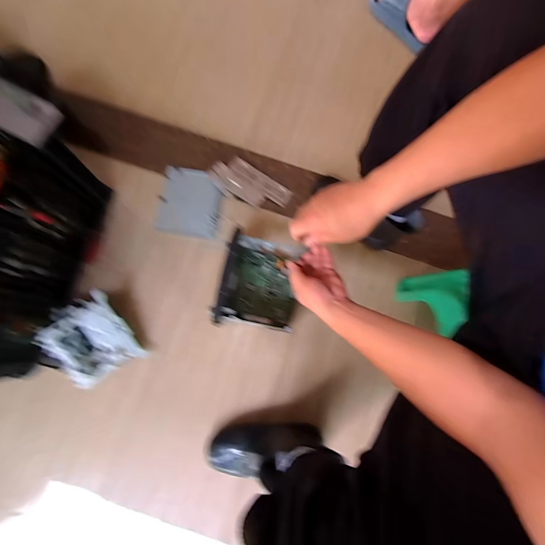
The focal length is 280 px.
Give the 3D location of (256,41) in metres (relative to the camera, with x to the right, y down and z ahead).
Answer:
(-0.055, -0.779, 0.951)

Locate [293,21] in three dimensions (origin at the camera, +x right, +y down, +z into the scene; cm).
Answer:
(7.2, -86.1, 96.6)

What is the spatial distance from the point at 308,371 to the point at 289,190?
469 mm

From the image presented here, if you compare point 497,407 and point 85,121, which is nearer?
point 497,407

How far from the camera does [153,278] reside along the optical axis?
70.9 cm

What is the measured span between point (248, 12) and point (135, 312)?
3.371 ft

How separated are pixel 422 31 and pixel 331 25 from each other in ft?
1.08

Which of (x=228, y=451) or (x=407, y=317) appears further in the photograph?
(x=407, y=317)

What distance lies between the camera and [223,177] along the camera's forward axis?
746mm

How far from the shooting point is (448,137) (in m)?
0.29

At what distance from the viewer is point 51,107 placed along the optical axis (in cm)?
45.1

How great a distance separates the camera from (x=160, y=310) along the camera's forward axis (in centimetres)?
68.9

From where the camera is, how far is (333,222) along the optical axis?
35.6 cm

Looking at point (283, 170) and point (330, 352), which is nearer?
point (330, 352)

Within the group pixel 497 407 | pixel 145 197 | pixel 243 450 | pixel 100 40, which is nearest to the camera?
pixel 497 407

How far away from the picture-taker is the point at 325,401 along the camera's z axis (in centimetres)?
64.8

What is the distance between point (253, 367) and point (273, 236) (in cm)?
33.2

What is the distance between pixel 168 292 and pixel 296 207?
0.40 meters

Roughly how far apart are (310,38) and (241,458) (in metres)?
1.29

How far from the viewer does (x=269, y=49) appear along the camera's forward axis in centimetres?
96.7

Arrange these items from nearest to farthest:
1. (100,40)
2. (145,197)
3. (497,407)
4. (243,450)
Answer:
(497,407), (243,450), (145,197), (100,40)

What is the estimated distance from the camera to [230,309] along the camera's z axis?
582 millimetres

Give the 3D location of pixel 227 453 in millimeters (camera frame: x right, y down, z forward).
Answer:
(-95, 384, 599)
